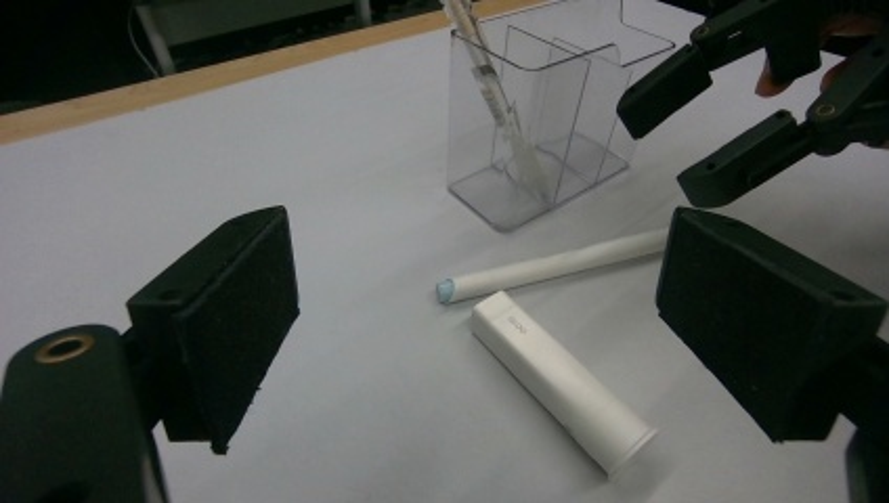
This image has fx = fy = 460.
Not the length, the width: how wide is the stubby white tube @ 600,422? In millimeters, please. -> 23 millimeters
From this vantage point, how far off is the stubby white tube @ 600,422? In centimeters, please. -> 17.4 centimeters
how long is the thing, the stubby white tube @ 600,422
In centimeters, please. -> 8.7 centimeters
